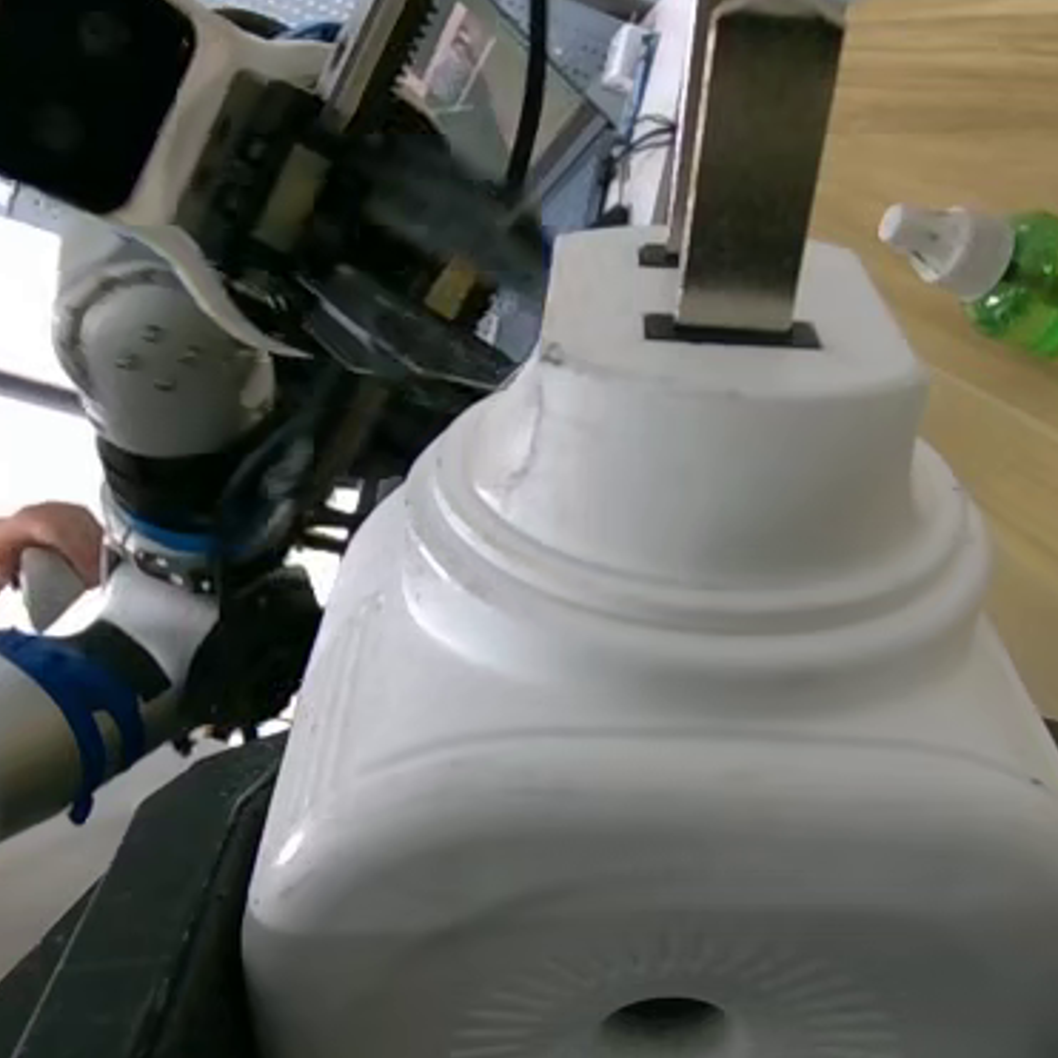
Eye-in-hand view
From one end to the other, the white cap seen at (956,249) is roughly 0.045 m.
